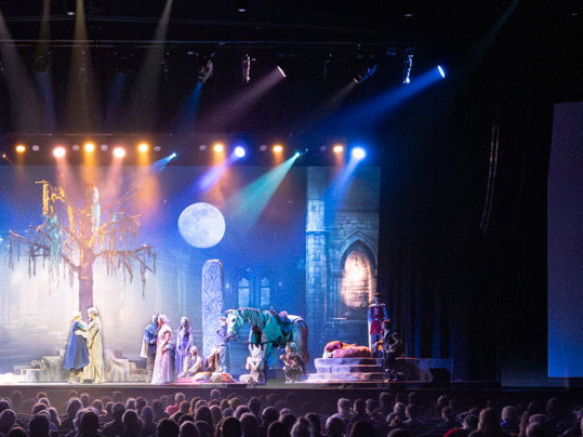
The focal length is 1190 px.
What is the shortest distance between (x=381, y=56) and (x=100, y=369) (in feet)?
26.5

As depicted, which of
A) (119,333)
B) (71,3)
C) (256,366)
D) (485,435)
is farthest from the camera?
(119,333)

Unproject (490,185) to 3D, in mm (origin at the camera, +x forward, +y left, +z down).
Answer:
(18046, -2838, -463)

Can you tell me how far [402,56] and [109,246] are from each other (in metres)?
9.24

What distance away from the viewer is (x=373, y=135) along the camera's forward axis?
23358mm

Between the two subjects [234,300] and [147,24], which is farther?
[234,300]

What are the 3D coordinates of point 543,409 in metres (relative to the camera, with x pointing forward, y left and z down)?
(15.15, -3.04, 2.35)

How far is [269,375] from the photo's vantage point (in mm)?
24352

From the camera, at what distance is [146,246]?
26.6 m

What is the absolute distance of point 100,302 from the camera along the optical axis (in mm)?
26514

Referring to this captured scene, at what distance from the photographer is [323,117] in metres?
22.5

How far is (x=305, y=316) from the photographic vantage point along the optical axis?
26438 millimetres

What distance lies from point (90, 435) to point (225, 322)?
16.4 m

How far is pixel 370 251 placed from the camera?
26.5m

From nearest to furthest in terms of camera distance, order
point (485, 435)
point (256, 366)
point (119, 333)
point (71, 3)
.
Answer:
point (485, 435), point (71, 3), point (256, 366), point (119, 333)

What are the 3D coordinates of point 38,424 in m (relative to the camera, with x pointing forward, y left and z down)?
(9.23, 2.00, 1.64)

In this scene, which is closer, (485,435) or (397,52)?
(485,435)

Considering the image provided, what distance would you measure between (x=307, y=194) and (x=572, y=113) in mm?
7977

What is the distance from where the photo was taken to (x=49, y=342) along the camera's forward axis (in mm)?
26303

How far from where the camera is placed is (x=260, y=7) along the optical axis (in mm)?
18900

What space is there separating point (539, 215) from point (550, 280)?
1755 millimetres

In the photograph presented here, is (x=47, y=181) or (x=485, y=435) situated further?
(x=47, y=181)

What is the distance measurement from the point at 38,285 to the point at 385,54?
10.6m
